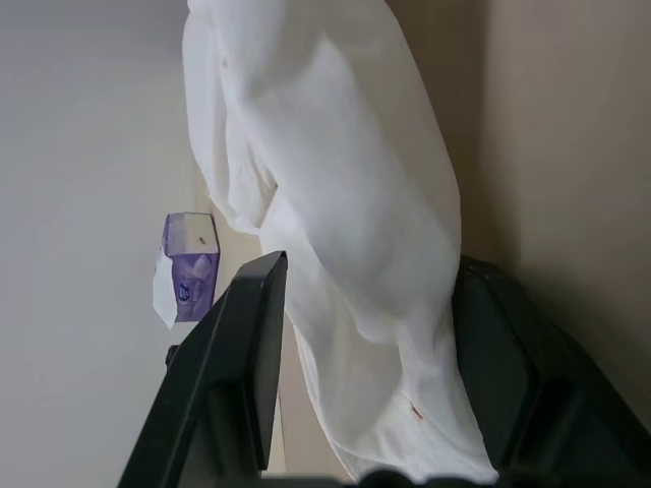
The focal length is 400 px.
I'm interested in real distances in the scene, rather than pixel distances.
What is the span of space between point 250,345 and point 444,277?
0.040 m

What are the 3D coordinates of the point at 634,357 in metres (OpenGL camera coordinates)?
(0.052, -0.019, -0.066)

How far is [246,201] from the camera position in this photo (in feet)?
0.781

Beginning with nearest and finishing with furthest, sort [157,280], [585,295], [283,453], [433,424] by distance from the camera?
[585,295], [433,424], [283,453], [157,280]

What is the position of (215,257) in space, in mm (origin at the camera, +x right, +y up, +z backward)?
(-130, -17, -490)

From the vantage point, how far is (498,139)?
0.080 metres

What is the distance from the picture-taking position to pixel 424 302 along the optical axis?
81mm

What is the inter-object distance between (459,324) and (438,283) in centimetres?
1.0

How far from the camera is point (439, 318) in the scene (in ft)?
0.269

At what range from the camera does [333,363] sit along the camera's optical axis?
127 mm

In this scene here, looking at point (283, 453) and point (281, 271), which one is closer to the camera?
point (281, 271)

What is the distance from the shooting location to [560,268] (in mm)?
73

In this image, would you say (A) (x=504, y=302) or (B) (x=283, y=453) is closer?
(A) (x=504, y=302)

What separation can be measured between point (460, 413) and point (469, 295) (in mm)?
27

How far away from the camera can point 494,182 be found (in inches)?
3.19

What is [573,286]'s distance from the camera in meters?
0.072

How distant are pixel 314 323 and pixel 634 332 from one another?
83 millimetres

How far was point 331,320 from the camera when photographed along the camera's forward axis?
0.126m

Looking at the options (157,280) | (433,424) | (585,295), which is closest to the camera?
(585,295)

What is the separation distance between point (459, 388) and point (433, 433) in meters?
0.018

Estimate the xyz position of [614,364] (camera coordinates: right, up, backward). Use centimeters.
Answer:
(5.1, -2.1, -6.8)

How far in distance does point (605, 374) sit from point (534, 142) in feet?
0.144

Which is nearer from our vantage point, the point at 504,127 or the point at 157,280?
the point at 504,127
